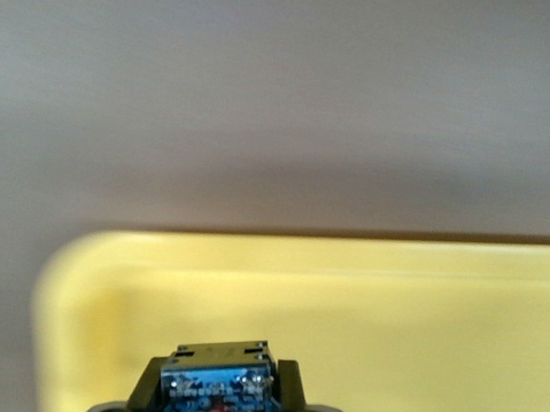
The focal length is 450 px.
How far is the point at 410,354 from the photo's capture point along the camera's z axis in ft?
0.733

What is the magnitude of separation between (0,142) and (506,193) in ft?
0.757

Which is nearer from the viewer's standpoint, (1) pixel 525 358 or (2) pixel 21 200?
(2) pixel 21 200

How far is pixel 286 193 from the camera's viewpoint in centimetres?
20.3

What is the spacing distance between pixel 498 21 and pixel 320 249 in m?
0.126

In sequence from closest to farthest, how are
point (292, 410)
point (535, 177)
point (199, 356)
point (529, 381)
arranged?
1. point (292, 410)
2. point (199, 356)
3. point (535, 177)
4. point (529, 381)

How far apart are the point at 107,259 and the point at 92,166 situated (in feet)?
0.148

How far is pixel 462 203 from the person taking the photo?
0.211 metres

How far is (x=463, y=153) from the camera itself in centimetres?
20.7

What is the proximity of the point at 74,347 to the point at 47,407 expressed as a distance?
5.4cm

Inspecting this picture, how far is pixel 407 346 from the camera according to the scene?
0.222 m

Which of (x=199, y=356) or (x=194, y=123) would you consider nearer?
(x=199, y=356)

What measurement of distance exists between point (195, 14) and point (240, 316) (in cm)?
13.7

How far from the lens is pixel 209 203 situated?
0.659 ft

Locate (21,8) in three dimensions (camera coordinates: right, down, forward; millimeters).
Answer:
(-105, -82, 181)

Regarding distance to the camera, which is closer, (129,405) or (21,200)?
(129,405)

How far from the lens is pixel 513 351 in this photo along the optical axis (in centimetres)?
22.8

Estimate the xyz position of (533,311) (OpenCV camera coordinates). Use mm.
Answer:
(129, 53, 225)

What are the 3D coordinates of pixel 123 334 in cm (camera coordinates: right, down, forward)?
(-7.3, 6.2, 20.9)

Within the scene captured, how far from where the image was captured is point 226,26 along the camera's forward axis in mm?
190

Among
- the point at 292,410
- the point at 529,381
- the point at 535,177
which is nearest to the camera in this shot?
the point at 292,410

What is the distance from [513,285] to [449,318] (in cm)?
3.5

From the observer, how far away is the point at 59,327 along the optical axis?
0.180 metres
